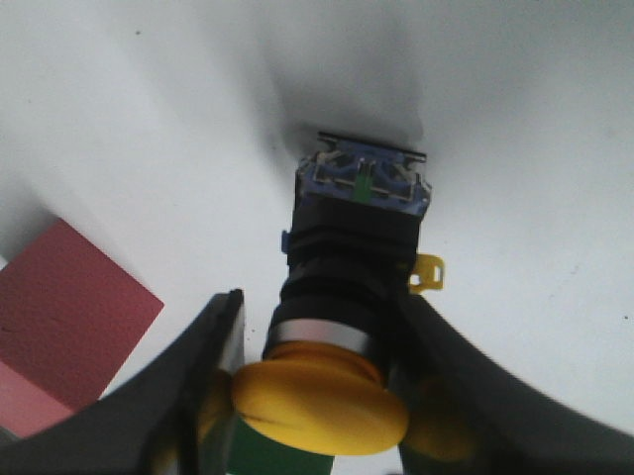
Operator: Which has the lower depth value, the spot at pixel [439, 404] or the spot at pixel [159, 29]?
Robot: spot at pixel [439, 404]
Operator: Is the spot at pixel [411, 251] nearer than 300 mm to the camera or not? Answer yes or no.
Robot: yes
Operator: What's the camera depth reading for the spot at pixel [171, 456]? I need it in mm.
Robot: 68
